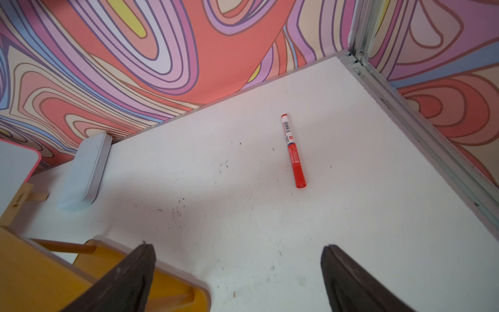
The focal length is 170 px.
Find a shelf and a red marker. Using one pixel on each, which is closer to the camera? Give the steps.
Shelf: at (40, 272), depth ≈ 17.8 cm
Red marker: at (294, 152), depth ≈ 31.0 cm
Depths: 17.8 < 31.0
Closer to the camera: shelf
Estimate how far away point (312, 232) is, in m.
0.252
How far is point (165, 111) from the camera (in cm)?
49.9
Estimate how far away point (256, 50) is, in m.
0.410
